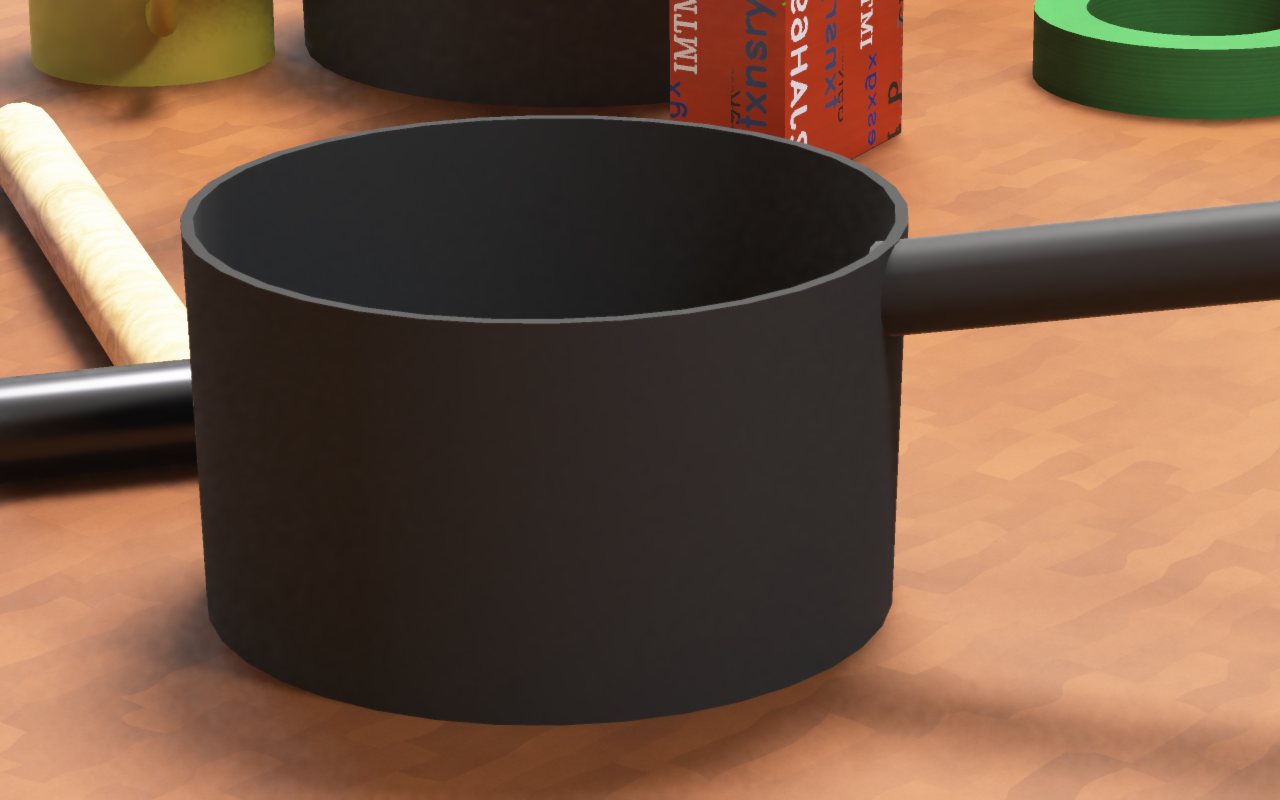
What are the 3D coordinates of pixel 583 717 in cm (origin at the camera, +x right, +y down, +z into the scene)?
(-1.3, 7.1, 95.8)

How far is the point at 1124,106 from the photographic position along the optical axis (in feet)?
4.733

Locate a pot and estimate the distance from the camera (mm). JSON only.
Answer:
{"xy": [593, 439], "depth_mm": 935}

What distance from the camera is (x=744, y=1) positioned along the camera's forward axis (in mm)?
1338

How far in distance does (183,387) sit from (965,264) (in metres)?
0.239

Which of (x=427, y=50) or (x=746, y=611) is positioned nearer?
(x=746, y=611)

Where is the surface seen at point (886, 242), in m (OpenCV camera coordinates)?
(0.056, -0.036, 0.979)

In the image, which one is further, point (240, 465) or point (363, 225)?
point (363, 225)

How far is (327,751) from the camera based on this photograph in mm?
945

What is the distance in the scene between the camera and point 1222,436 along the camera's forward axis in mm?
1137

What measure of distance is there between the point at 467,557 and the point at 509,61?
52.7cm

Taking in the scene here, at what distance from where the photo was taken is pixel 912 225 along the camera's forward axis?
52.03 inches

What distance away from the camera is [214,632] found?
101.1 cm

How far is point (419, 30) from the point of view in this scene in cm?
146.1

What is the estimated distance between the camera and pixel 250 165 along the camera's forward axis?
3.421ft

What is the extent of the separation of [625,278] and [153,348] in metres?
0.134

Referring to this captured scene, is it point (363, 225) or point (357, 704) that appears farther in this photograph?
point (363, 225)

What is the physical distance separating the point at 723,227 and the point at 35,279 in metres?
0.281
